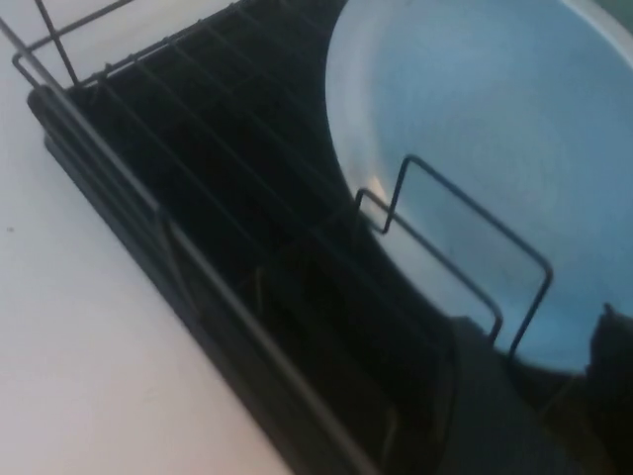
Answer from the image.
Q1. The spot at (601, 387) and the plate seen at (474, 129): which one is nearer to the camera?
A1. the spot at (601, 387)

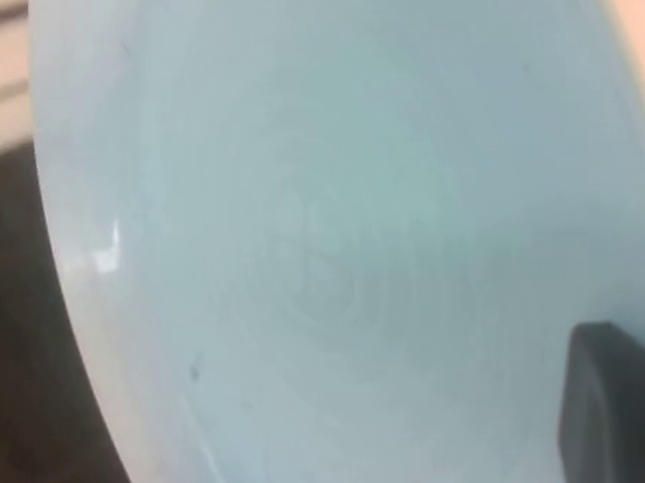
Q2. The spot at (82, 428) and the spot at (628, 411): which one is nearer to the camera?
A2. the spot at (628, 411)

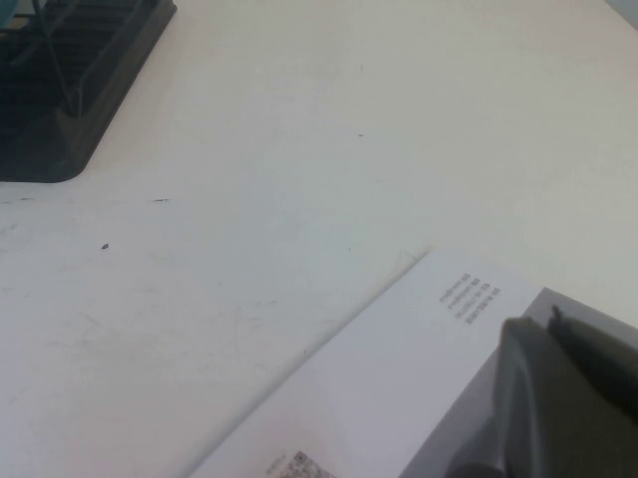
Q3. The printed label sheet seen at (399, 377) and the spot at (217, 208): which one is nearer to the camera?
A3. the printed label sheet seen at (399, 377)

